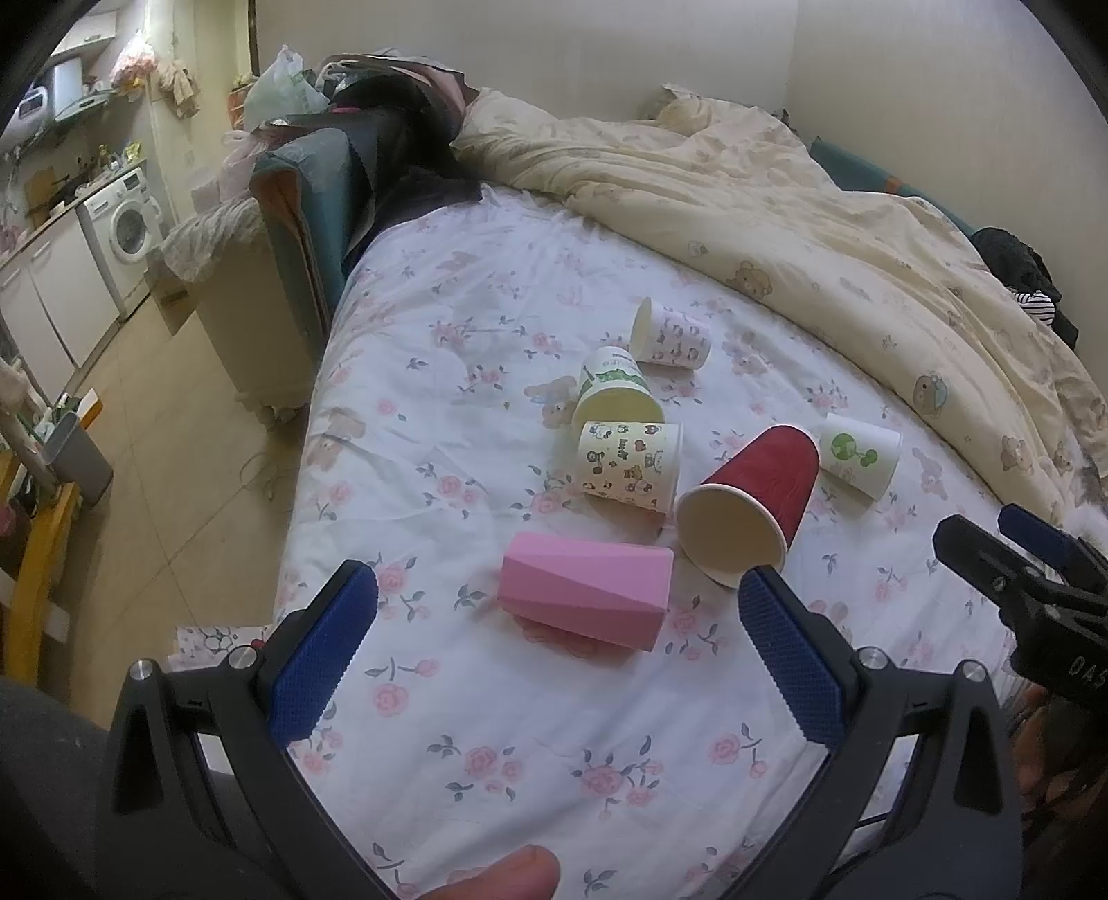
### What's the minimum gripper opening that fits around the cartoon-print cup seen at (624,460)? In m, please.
~0.070 m

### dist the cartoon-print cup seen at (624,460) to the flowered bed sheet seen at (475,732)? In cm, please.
~19.9 cm

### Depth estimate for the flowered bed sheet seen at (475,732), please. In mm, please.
~201 mm

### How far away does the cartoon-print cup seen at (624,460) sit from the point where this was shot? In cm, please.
~28.6 cm

